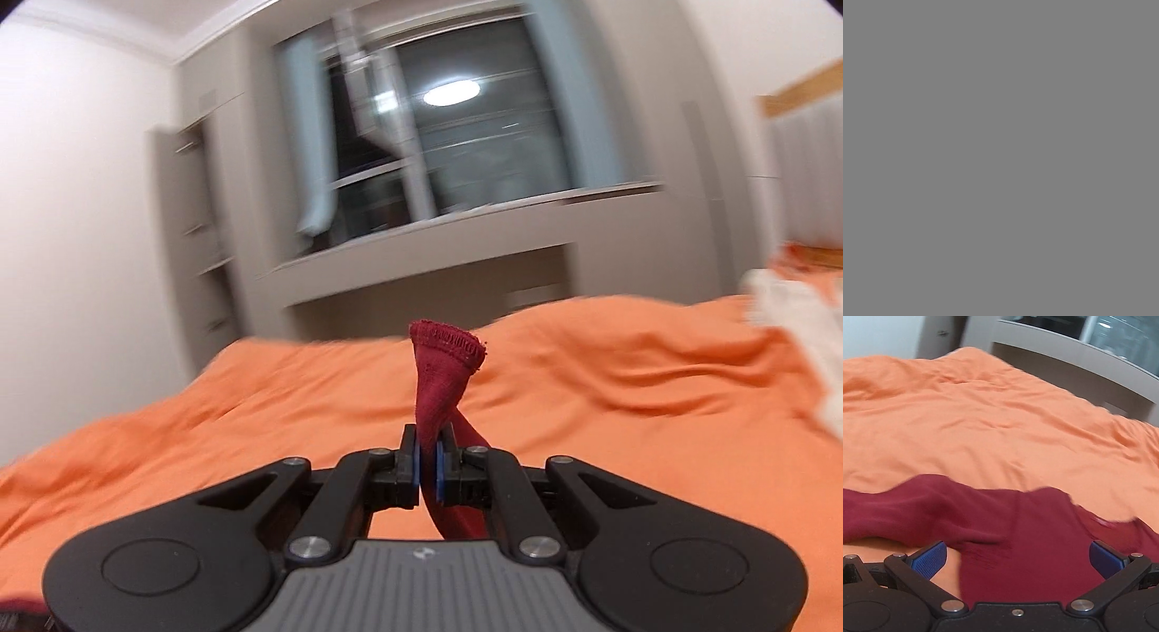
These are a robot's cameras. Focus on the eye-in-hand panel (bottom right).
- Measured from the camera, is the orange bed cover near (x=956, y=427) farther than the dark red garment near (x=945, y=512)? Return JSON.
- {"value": true}
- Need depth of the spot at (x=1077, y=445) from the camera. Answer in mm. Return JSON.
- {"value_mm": 666}
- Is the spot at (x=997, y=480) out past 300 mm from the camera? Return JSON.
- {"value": true}
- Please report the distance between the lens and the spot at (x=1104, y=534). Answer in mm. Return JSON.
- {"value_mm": 348}
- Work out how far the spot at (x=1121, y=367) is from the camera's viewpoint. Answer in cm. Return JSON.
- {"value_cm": 133.0}
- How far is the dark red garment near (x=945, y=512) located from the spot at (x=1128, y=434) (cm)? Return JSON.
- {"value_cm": 73.8}
